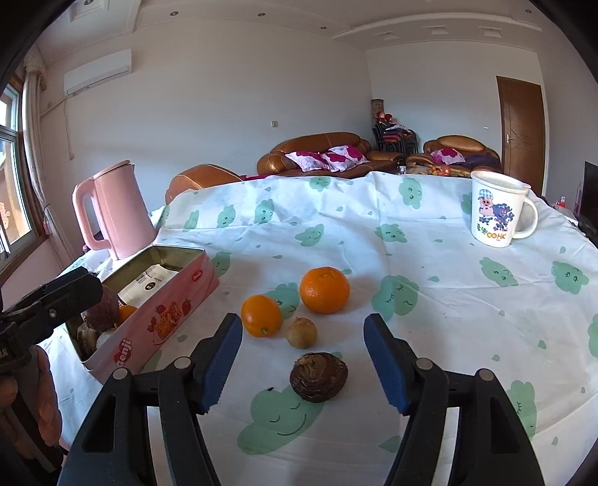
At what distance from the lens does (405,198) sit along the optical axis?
1.211ft

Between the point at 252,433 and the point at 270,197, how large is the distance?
0.41 metres

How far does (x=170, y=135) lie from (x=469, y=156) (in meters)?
3.92

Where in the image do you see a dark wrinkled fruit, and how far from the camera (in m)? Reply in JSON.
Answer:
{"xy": [318, 376], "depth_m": 0.132}

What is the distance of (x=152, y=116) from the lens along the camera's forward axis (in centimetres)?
169.1

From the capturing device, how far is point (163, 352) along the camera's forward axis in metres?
0.18

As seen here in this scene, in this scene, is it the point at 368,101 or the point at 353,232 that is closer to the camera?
the point at 353,232

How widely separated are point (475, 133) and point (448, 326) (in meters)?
4.31

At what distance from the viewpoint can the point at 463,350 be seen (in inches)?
5.53

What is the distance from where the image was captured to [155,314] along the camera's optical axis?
0.625ft

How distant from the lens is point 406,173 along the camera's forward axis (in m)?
1.83

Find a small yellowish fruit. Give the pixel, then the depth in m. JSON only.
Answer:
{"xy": [301, 333], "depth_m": 0.170}

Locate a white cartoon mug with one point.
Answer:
[497, 209]

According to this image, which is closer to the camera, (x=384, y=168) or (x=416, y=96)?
(x=384, y=168)

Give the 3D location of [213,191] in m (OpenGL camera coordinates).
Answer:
(-0.214, 0.160, -0.512)

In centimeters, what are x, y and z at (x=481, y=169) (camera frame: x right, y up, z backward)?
(243.4, 120.1, -223.5)

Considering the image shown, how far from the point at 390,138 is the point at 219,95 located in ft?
9.41

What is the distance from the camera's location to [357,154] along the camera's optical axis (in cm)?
294.9

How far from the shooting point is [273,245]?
1.134 ft

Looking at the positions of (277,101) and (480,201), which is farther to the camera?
(277,101)
